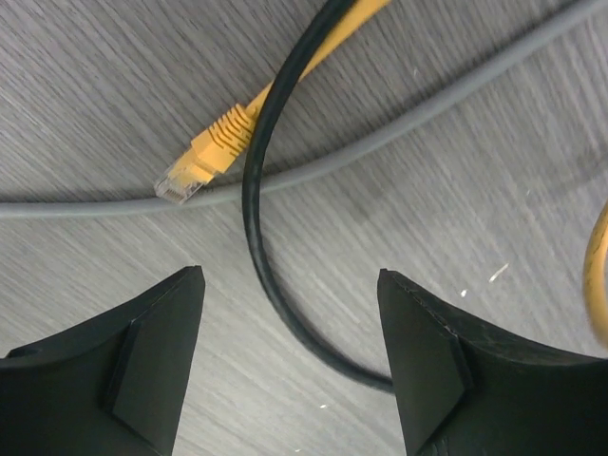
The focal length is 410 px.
Could you estimate how far the spot at (302, 196) is from the camera? [inches] Leave out the unit.

6.4

What depth does the camera see the spot at (509, 47) at? [inches] Leave out the unit.

5.4

How far back from the lens is the spot at (515, 153)? [inches] Leave out the unit.

6.2

What's the camera depth reading for the spot at (210, 358)? [inches] Leave out the unit.

8.1

